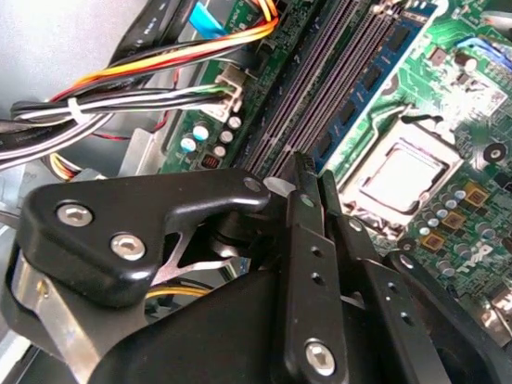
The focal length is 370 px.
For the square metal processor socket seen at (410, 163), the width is 5.8 cm.
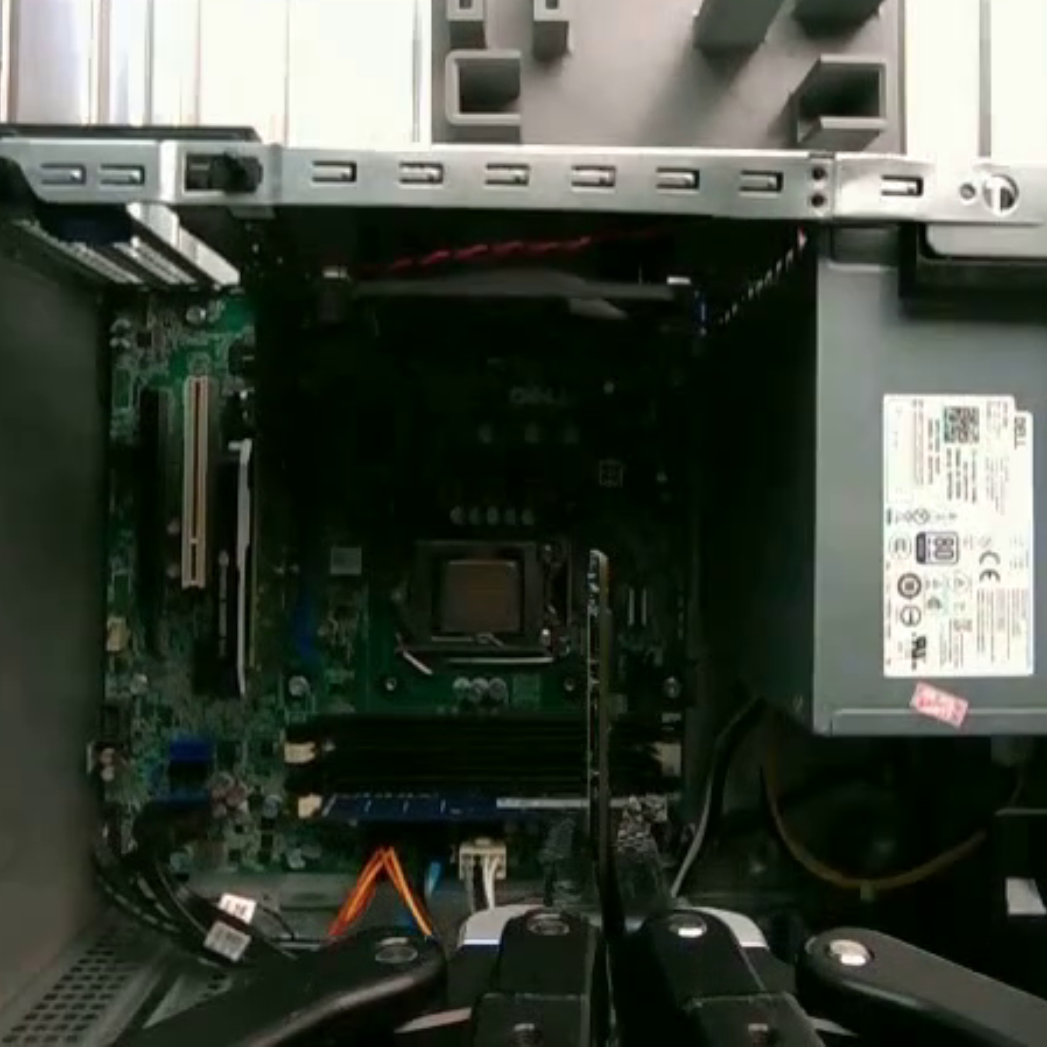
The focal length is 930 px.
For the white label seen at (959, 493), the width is 4.1 cm.
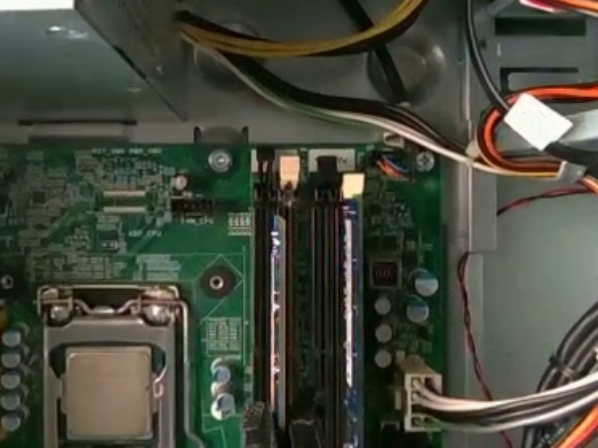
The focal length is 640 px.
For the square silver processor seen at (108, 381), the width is 3.0 cm.
